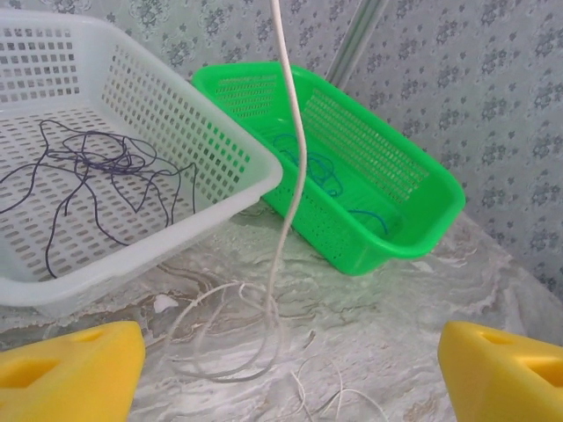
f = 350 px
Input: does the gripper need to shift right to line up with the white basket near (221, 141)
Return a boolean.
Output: False
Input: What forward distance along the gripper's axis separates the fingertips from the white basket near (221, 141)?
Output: ~31.2 centimetres
